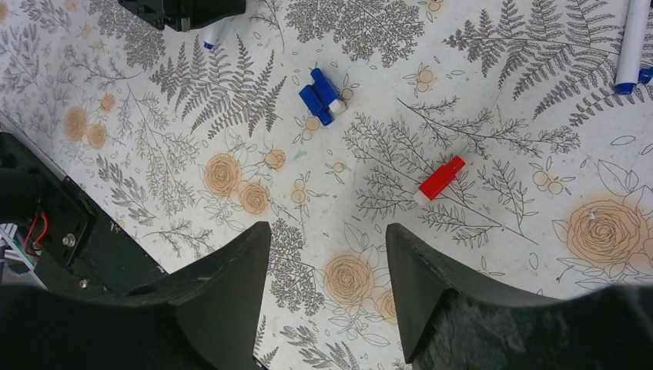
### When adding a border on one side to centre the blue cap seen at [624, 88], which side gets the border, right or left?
Right

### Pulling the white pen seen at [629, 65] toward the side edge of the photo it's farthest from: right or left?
Left

